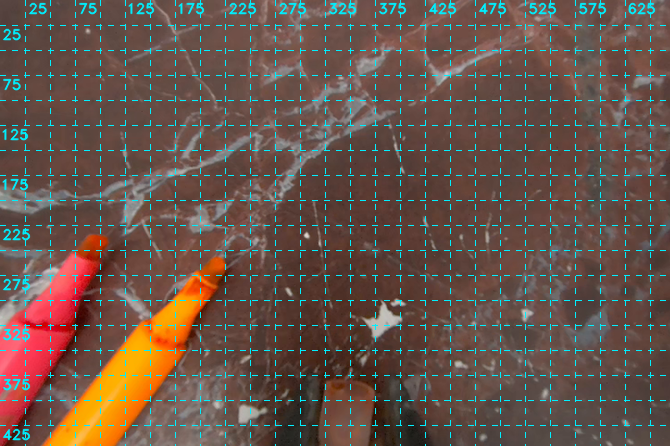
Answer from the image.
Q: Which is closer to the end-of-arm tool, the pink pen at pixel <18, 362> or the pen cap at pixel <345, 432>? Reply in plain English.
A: The pen cap is closer.
